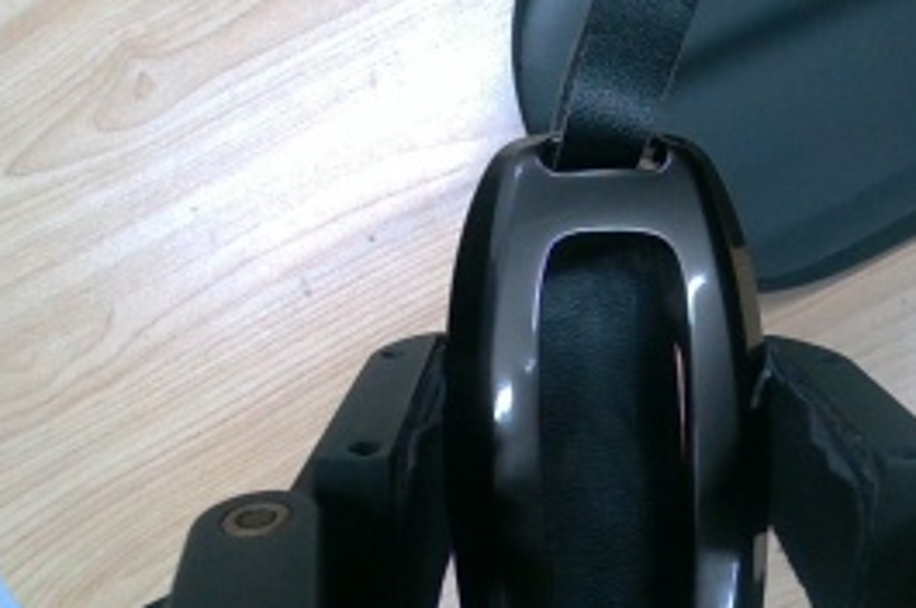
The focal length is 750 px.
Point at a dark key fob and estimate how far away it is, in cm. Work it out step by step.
Pixel: (603, 323)
Opposite edges: (451, 478), (758, 478)
Size in the image = 758 - 451 = 307 px
Actual size ≈ 4.2 cm
Distance from the camera = focal length × actual size / size in the image = 750 × 4.2 / 307 = 10.3 cm
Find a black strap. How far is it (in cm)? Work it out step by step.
Pixel: (623, 60)
Opposite edges: (575, 62), (663, 93)
Size in the image = √((663 - 575)² + (93 - 62)²) = 93 px
Actual size ≈ 1.2 cm
Distance from the camera = focal length × actual size / size in the image = 750 × 1.2 / 93 = 9.7 cm
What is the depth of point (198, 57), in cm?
26.5
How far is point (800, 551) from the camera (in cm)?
9.6
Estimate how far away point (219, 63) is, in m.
0.265
